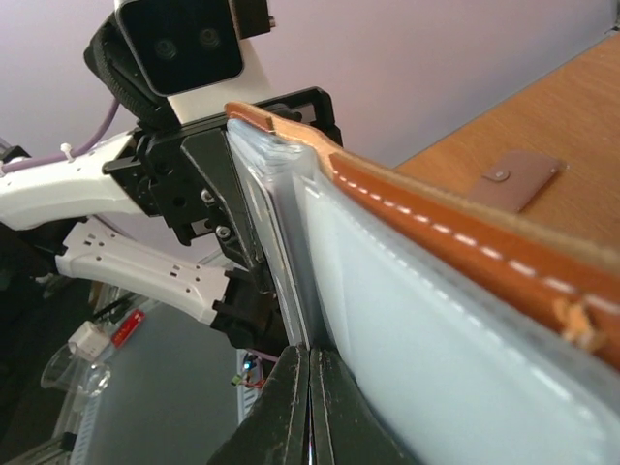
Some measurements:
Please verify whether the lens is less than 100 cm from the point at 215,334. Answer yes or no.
Yes
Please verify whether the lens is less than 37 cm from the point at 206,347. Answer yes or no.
No
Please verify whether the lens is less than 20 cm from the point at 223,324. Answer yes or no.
No
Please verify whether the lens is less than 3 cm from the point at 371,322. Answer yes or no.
No
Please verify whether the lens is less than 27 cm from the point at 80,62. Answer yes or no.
No
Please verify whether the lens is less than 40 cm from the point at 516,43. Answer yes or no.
No
